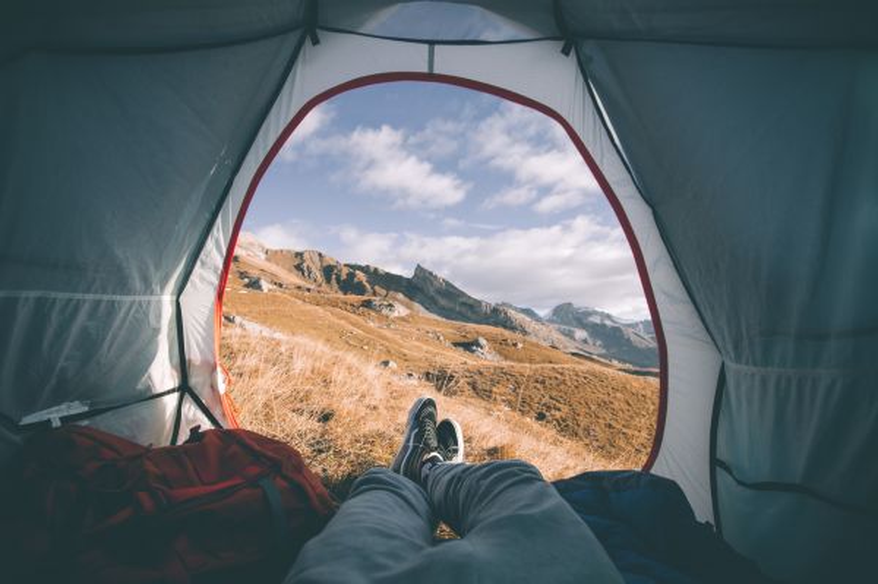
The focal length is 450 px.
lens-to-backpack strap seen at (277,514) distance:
88 cm
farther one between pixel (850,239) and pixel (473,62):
pixel (473,62)
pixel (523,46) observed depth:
137 cm
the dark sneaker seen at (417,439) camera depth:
140 cm
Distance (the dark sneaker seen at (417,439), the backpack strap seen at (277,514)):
58 cm
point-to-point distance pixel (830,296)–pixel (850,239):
11 cm
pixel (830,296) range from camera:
86 cm
